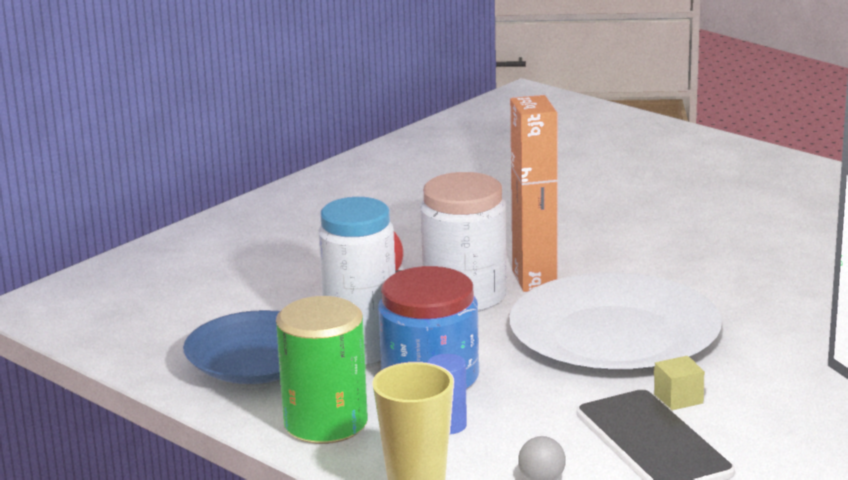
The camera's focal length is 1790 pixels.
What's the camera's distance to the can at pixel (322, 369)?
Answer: 151 centimetres
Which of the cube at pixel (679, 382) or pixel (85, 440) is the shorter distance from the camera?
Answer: The cube at pixel (679, 382)
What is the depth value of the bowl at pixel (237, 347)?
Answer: 171 centimetres
